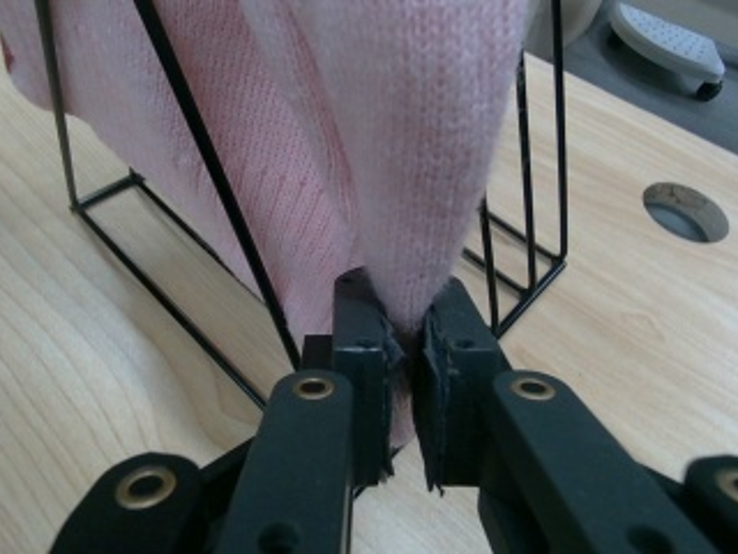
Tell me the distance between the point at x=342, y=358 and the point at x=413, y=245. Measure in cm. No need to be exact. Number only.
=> 2
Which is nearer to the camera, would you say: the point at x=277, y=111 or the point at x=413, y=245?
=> point at x=413, y=245
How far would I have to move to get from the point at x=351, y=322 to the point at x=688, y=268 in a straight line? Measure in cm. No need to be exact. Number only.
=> 25
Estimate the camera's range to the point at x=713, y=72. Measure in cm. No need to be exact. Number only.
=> 146
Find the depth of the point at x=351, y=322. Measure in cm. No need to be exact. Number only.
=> 8
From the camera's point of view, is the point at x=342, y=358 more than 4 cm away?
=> yep
